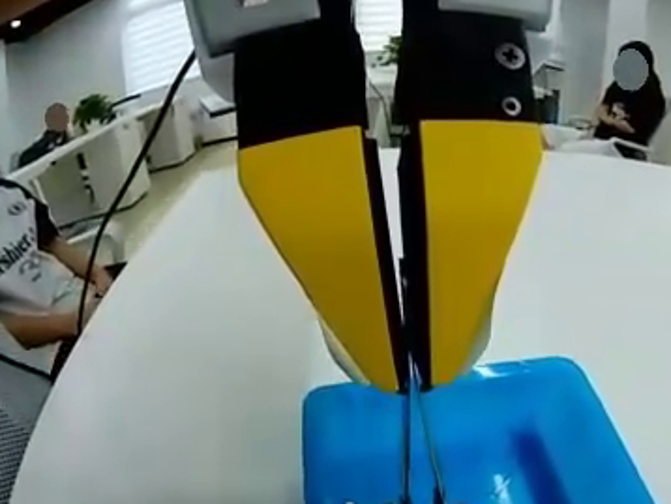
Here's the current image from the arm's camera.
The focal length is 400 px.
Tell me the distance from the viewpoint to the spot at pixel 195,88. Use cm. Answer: 409.9 cm
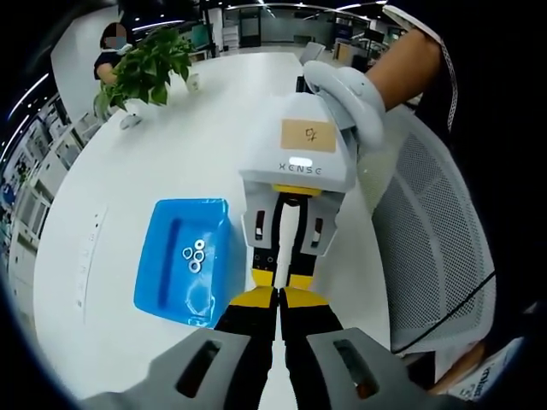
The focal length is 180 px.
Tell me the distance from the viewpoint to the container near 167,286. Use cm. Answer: 21.4 cm
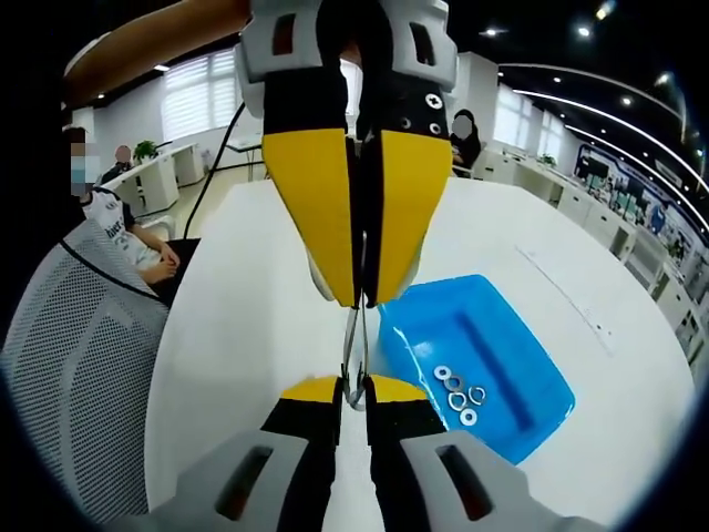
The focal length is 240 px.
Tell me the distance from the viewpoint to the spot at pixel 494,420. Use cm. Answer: 14.3 cm
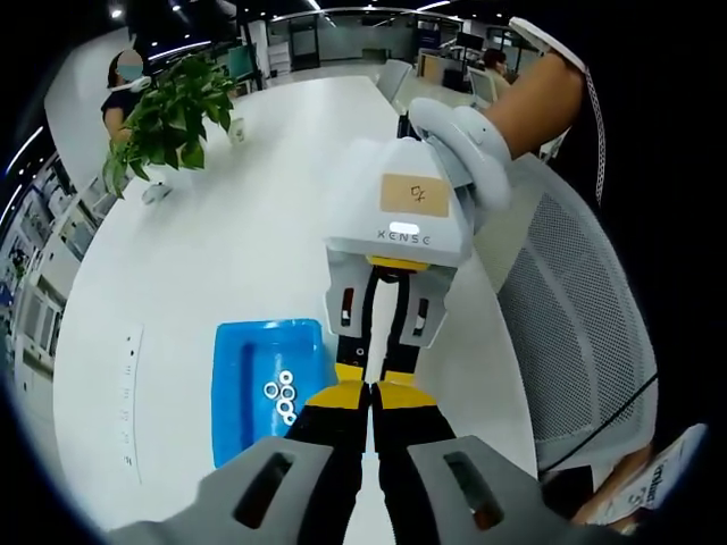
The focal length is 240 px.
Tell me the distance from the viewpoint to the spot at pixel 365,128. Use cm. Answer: 59.8 cm
